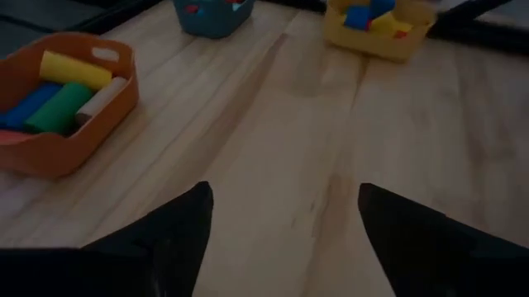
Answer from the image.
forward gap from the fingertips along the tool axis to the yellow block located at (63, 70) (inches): 7.2
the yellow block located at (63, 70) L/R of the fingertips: left
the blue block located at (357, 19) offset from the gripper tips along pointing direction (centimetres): 33.0
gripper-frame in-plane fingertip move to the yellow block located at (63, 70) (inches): 8.5 left, 1.6 up
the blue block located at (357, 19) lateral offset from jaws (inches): 4.7 right
